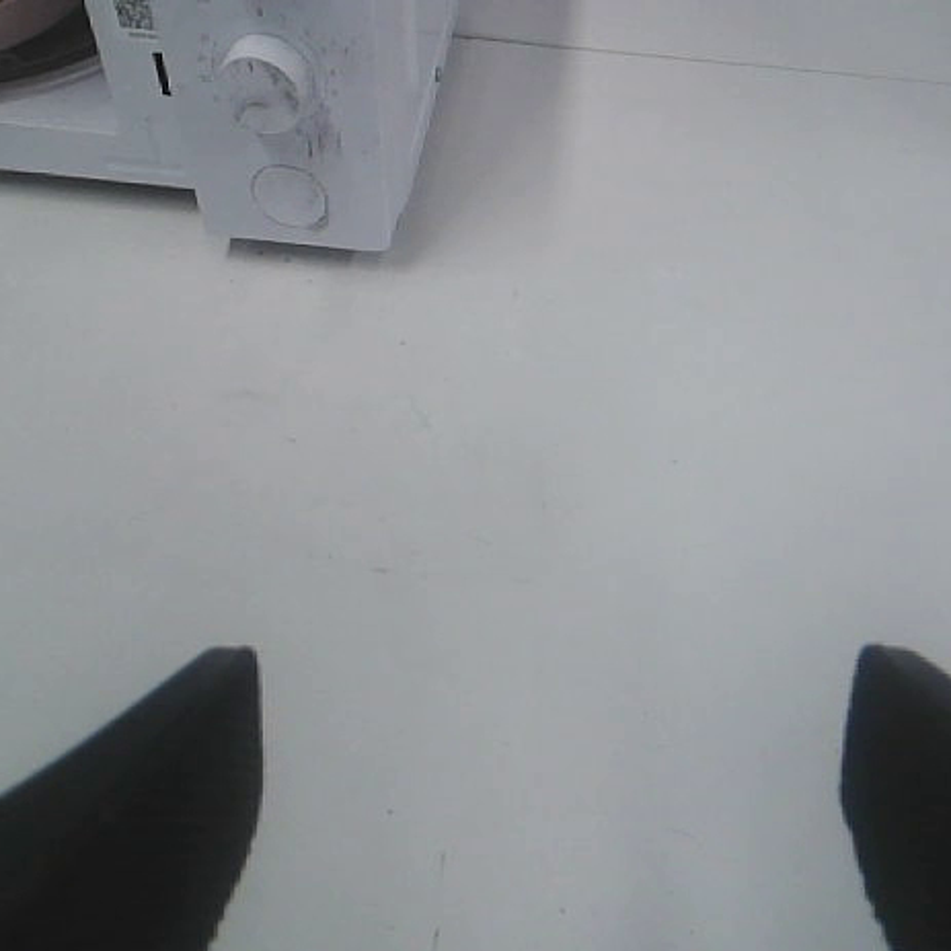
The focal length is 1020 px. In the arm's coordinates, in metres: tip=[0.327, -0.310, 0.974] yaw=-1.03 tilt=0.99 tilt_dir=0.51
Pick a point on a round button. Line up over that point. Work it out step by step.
Round button: pixel (263, 77)
Where the gripper would land: below the picture
Offset right in the picture ≈ -0.110 m
Offset up in the picture ≈ 0.332 m
Picture right, in the arm's axes = (cos(yaw), sin(yaw)) = (cos(-1.03), sin(-1.03)) = (0.515, -0.857)
Picture up, in the arm's axes = (-sin(yaw), cos(yaw)) = (0.857, 0.515)
Move = offset right * picture right + offset up * picture up = -0.110 * (0.515, -0.857) + 0.332 * (0.857, 0.515) = (0.228, 0.265) m
Goal = tip + move = (0.327, -0.310) + (0.228, 0.265) = (0.555, -0.045) m
Distance to move = sqrt(0.228^2 + 0.265^2) = 0.350 m
Lined up to begin with (within 0.02 m)? 0.350 >= 0.02, so no
